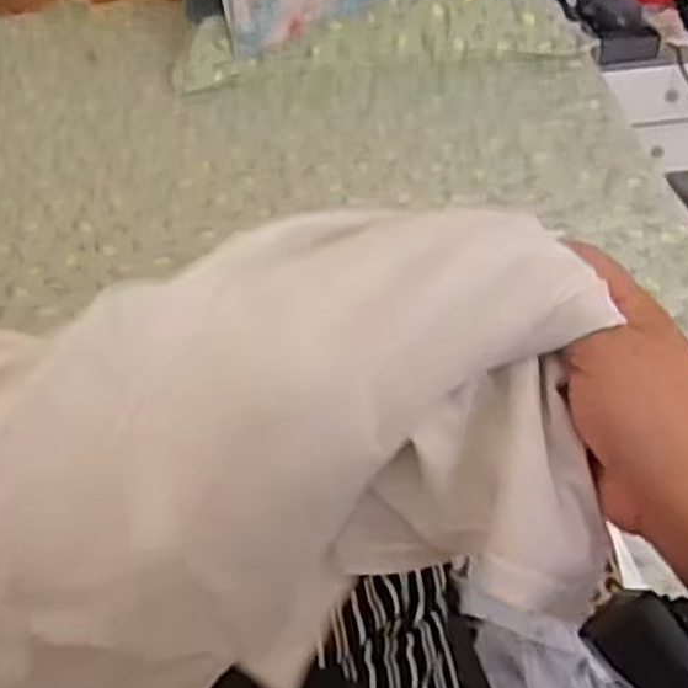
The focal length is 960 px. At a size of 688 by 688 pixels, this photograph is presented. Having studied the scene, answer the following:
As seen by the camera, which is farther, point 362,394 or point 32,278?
point 32,278

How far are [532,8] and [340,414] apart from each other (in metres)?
1.475

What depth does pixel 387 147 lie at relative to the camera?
1.545 m

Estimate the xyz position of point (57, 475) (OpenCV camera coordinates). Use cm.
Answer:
(-11.9, 5.5, 39.4)

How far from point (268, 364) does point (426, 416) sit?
7.0cm

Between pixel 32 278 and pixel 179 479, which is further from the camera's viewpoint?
pixel 32 278

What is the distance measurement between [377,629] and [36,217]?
1.002m

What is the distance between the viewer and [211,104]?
167.4 centimetres

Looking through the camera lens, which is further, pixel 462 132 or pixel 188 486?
pixel 462 132

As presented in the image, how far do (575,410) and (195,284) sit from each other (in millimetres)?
160

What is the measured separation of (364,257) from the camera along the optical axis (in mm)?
394

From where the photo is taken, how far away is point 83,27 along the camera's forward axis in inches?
74.27

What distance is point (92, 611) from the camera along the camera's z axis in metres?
0.414

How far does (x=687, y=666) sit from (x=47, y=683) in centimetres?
28.0

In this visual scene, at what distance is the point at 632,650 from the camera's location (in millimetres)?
370

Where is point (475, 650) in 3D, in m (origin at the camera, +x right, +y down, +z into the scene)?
(0.099, 0.233, 0.761)

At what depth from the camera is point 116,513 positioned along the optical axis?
0.401 m

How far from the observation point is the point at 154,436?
393 mm

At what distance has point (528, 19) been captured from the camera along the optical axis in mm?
1691

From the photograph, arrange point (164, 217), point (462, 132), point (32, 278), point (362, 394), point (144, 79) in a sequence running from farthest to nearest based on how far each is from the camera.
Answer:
1. point (144, 79)
2. point (462, 132)
3. point (164, 217)
4. point (32, 278)
5. point (362, 394)

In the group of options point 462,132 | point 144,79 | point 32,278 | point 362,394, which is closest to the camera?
point 362,394

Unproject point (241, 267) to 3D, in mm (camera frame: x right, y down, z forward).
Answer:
(-42, -32, 393)

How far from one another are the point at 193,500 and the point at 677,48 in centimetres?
186.1
